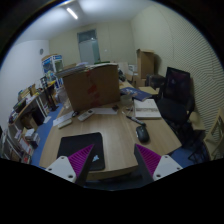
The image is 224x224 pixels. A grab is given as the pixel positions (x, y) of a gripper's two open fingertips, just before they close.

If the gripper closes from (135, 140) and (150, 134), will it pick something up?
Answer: Yes

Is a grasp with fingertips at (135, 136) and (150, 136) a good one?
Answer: Yes

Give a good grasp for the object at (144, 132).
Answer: [[134, 132], [150, 136]]

